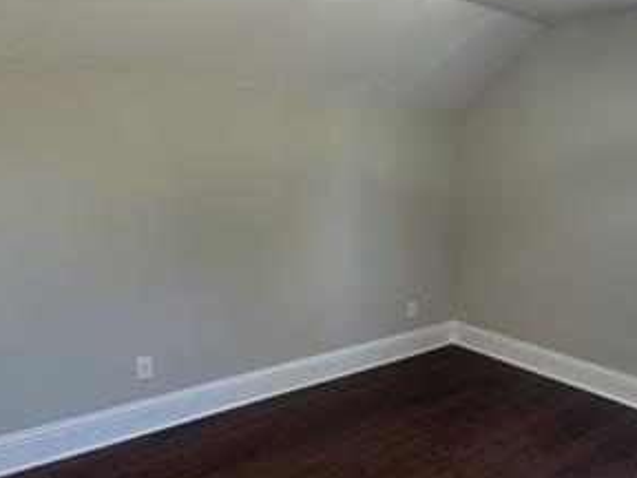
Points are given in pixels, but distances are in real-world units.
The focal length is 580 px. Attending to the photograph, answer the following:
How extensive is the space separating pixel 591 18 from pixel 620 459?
99.7 inches

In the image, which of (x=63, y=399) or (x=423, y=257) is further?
(x=423, y=257)

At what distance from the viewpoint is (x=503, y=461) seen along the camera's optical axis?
2.73 meters

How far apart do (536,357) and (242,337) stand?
6.41ft

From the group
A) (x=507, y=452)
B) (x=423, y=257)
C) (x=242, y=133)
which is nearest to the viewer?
(x=507, y=452)

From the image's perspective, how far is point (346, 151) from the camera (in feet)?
12.5

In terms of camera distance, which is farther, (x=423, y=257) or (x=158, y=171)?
(x=423, y=257)

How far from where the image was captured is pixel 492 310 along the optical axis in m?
4.19

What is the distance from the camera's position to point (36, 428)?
3.07 m

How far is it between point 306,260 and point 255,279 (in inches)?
13.9

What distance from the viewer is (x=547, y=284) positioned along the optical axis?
3722 millimetres

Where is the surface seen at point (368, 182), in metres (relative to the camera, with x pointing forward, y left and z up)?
(3.92, -0.37, 0.37)

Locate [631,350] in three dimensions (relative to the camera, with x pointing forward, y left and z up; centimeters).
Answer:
(320, -189, -68)

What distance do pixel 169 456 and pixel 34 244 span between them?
1166 millimetres

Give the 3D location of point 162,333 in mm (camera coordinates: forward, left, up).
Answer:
(3331, 766, -499)

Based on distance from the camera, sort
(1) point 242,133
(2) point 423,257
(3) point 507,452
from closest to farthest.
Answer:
(3) point 507,452 → (1) point 242,133 → (2) point 423,257

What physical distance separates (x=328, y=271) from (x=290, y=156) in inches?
30.6

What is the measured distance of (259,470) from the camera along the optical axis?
2852 millimetres

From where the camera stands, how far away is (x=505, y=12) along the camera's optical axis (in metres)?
3.35

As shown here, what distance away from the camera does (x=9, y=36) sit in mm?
2721

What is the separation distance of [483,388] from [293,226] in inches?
62.3

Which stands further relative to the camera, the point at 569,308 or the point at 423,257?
the point at 423,257

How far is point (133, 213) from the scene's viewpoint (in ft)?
10.4
